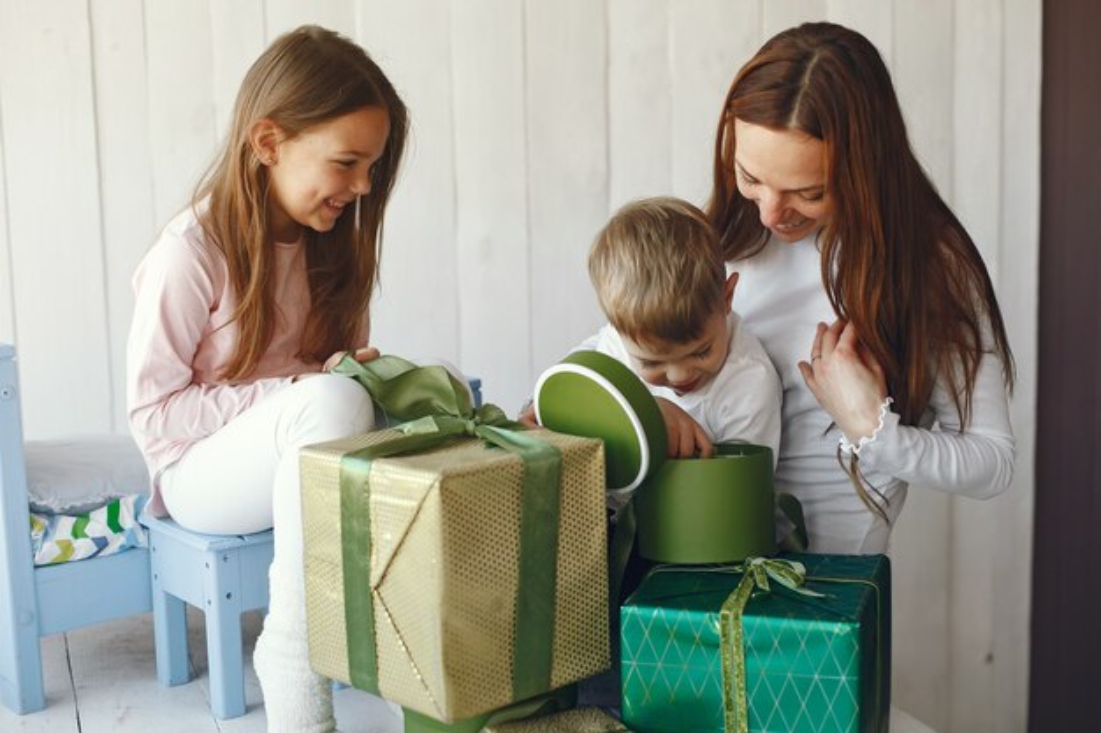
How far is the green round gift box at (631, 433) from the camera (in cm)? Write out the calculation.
Edge pixels: (532, 404), (775, 545)
Physical size ≈ 34.2 cm
Apparent size = sqrt((775 - 532)^2 + (545 - 404)^2) = 281 px
Focal length ≈ 2540 px
Depth = focal length * physical size / apparent size = 2540 * 34.2 / 281 = 309.1 cm
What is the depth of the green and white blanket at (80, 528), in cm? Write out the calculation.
Edge pixels: (31, 541), (140, 523)
Physical size ≈ 16.1 cm
Apparent size = sqrt((140 - 31)^2 + (541 - 523)^2) = 110 px
Depth = focal length * physical size / apparent size = 2540 * 16.1 / 110 = 371.8 cm
